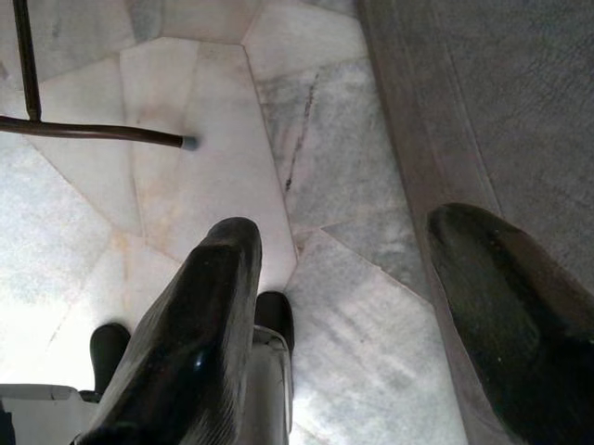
Looking through the camera, the pale stone floor tiles at (x=205, y=121) are about 0.69m away.
The spot at (x=183, y=237) lies at roughly 0.67m from the camera.
From the camera's viewpoint, the farther of the spot at (x=368, y=373) and the spot at (x=467, y=216) is the spot at (x=368, y=373).
From the viewpoint of this photo, the spot at (x=252, y=138) is 0.69m away.
The photo places the spot at (x=488, y=357) at a depth of 0.07m.
The photo places the spot at (x=419, y=328) at a depth of 0.65m.
